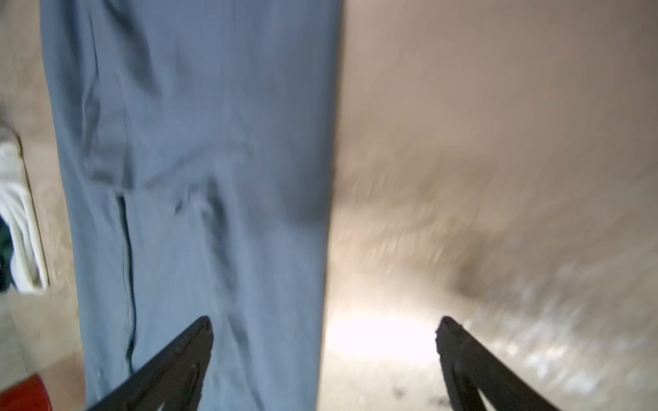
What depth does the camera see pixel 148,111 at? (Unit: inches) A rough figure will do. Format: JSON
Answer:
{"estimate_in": 7}
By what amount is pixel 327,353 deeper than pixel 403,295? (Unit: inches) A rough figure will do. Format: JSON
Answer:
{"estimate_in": 1}
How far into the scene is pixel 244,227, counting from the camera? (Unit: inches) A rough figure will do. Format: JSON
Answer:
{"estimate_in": 6}
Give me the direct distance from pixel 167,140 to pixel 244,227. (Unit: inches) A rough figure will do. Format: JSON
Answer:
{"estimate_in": 3}
